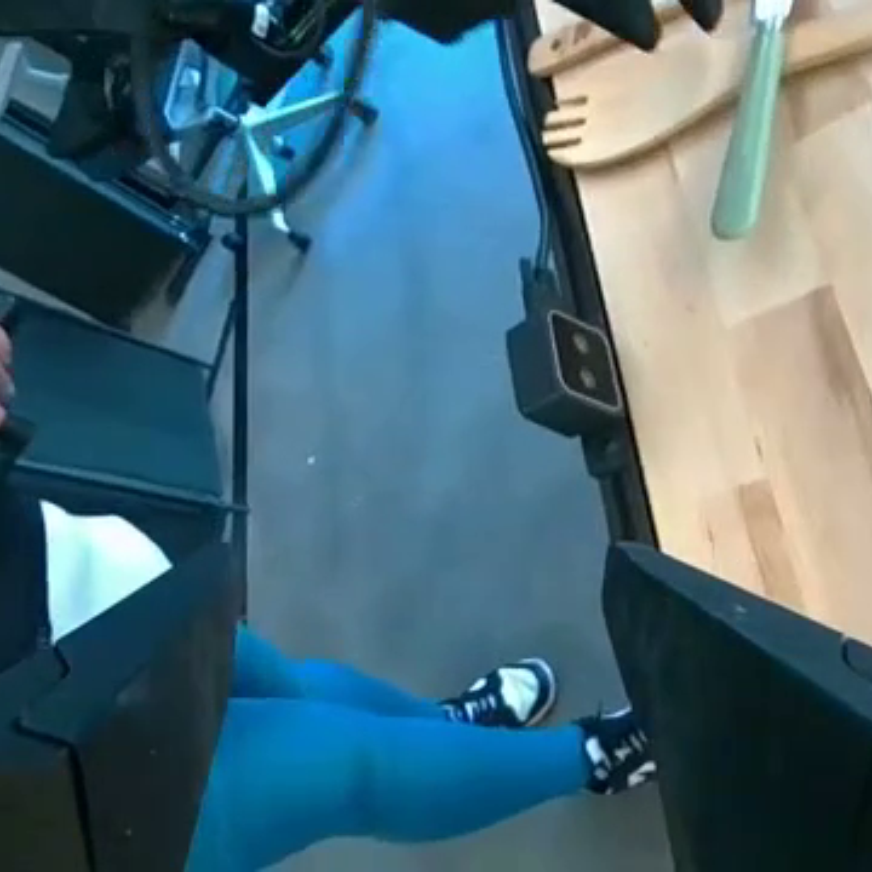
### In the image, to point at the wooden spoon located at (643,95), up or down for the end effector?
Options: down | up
up

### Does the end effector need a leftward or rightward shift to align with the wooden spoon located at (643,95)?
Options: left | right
right

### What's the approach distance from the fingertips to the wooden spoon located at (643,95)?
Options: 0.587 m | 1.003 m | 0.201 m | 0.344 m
0.344 m

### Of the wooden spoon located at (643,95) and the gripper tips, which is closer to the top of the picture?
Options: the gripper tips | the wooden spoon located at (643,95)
the wooden spoon located at (643,95)

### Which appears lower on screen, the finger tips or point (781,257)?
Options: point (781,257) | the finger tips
the finger tips

